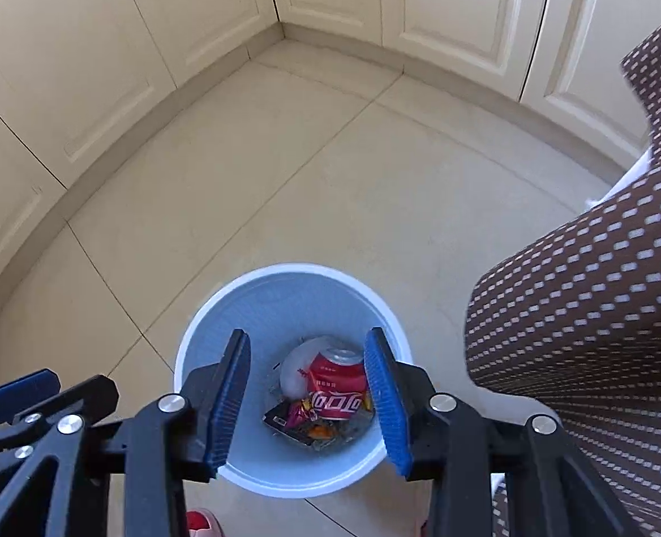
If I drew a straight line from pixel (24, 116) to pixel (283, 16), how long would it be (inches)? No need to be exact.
approximately 33 inches

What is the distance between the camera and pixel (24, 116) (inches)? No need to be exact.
approximately 20 inches

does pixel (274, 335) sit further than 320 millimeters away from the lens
yes

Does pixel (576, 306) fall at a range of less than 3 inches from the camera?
no

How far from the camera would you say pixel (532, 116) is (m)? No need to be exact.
approximately 0.70 meters

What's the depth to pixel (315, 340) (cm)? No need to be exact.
approximately 53 centimeters

